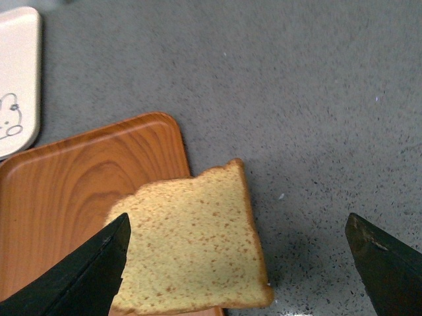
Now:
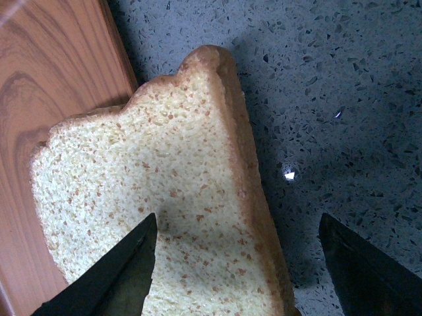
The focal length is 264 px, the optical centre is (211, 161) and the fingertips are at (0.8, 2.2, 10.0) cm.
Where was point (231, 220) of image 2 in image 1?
[242, 224]
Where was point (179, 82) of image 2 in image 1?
[226, 168]
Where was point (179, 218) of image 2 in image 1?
[216, 226]
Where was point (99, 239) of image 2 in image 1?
[156, 247]
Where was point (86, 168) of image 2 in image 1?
[161, 205]
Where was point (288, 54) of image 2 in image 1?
[260, 172]
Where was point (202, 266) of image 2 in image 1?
[225, 252]
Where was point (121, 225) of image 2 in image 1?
[177, 235]
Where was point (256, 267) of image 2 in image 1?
[253, 246]
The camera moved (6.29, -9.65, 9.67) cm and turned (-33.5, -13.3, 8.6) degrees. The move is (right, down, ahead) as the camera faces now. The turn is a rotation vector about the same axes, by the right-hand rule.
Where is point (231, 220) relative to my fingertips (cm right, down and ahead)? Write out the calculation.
In image 1: (242, 224)
Lens distortion: small
With the camera's turn undone = (242, 224) rotated by (33.5, 13.3, -8.6) degrees = (309, 52)
Disparity in y = 52 - 220 = -168 px
Pixels from centre = 52 - 161 = -109 px
Depth = (focal length * move down - pixels from centre * move ahead) / disparity = (264 * (-9.65) - (-109) * 9.67) / (-168) = (-2547.6 - (-1054.03)) / (-168) = -1493.57 / (-168) = 8.9 cm
Right of the camera = (x - centre x) * depth / focal length = (231 - 211) * 8.9 / 264 = 0.7 cm
Down from the camera = (y - centre y) * depth / focal length = (220 - 161) * 8.9 / 264 = 2.0 cm
Offset = (right, down, depth) - fingertips = (0.7, 2.0, 8.9) - (0.8, 2.2, 10.0) = (-0.1, -0.2, -1.1) cm
Between the fingers? yes
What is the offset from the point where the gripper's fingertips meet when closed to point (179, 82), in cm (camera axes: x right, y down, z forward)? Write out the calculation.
In image 1: (226, 168)
Lens distortion: small
With the camera's turn undone = (226, 168) rotated by (33.5, 13.3, -8.6) degrees = (287, -17)
Disparity in x = 287 - 179 = 108 px
Pixels from centre = 287 - 211 = 76 px
Depth = (focal length * move right - pixels from centre * move ahead) / disparity = (264 * 6.29 - 76 * 9.67) / 108 = (1660.56 - 734.92) / 108 = 925.64 / 108 = 8.6 cm
Right of the camera = (x - centre x) * depth / focal length = (179 - 211) * 8.6 / 264 = -1.0 cm
Down from the camera = (y - centre y) * depth / focal length = (82 - 161) * 8.6 / 264 = -2.6 cm
Offset = (right, down, depth) - fingertips = (-1.0, -2.6, 8.6) - (0.8, 2.2, 10.0) = (-1.8, -4.8, -1.4) cm
Between the fingers? no
